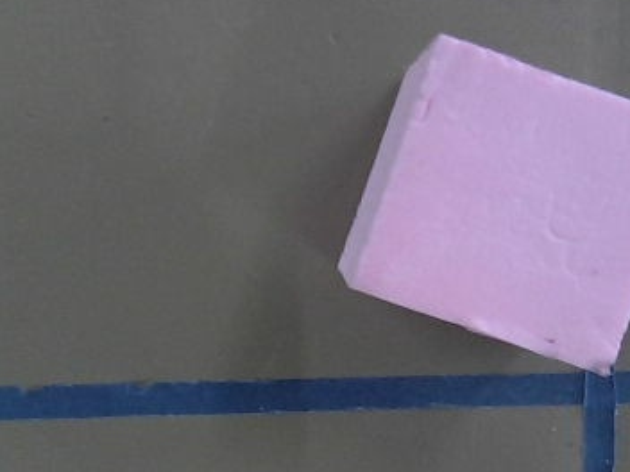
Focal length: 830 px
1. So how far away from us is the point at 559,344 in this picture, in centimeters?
The camera is 18.2 centimeters from the point at 559,344.
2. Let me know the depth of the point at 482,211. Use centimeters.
Its depth is about 18.1 centimeters.
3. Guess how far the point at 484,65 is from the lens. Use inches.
The point at 484,65 sits about 7.1 inches away.
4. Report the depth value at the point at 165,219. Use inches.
The depth is 9.4 inches.
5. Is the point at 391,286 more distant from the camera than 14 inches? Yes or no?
no
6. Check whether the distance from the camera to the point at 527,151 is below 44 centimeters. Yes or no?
yes
